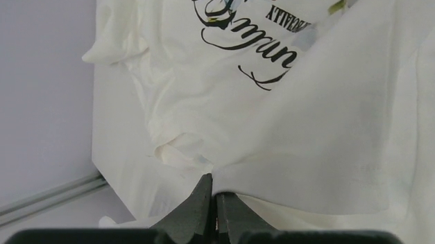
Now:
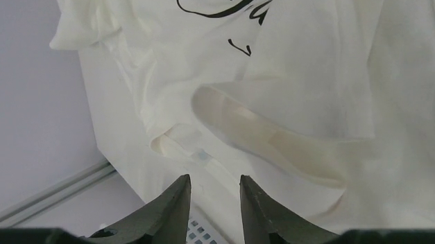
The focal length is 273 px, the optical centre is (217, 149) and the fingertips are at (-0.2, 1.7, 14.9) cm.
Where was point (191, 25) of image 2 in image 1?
[210, 53]
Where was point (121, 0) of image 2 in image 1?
[152, 29]
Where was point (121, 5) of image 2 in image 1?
[151, 33]
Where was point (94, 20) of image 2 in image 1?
[125, 42]
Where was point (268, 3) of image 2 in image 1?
[270, 43]
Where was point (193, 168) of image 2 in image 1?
[190, 173]
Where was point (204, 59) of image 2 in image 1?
[216, 80]
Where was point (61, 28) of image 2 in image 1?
[96, 44]
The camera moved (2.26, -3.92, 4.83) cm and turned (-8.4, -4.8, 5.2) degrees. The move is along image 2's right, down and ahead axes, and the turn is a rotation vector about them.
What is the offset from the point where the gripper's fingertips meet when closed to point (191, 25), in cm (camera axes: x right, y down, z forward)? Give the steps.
In image 1: (210, 53)
Lens distortion: small
Without the rotation = (210, 53) rotated by (8.4, 4.8, -5.2) degrees = (222, 5)
Disparity in x = 222 - 191 = 31 px
Pixels from centre = 222 - 217 = 5 px
Depth = (focal length * move right - pixels from centre * move ahead) / disparity = (273 * 2.26 - 5 * 4.83) / 31 = (616.98 - 24.15) / 31 = 592.83 / 31 = 19.1 cm
Right of the camera = (x - centre x) * depth / focal length = (191 - 217) * 19.1 / 273 = -1.8 cm
Down from the camera = (y - centre y) * depth / focal length = (25 - 149) * 19.1 / 273 = -8.7 cm
From the fingertips = (right, down, depth) - fingertips = (-1.8, -8.7, 19.1) - (-0.2, 1.7, 14.9) = (-1.6, -10.4, 4.2) cm
Between the fingers? no
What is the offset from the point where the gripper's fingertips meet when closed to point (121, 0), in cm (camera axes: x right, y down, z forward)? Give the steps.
In image 1: (152, 29)
Lens distortion: small
Without the rotation = (152, 29) rotated by (8.4, 4.8, -5.2) degrees = (159, -14)
Disparity in x = 159 - 121 = 38 px
Pixels from centre = 159 - 217 = -58 px
Depth = (focal length * move right - pixels from centre * move ahead) / disparity = (273 * 2.26 - (-58) * 4.83) / 38 = (616.98 - (-280.14)) / 38 = 897.12 / 38 = 23.6 cm
Right of the camera ≈ -8.4 cm
Down from the camera ≈ -13.1 cm
From the fingertips = (right, down, depth) - fingertips = (-8.4, -13.1, 23.6) - (-0.2, 1.7, 14.9) = (-8.2, -14.8, 8.7) cm
Between the fingers? no
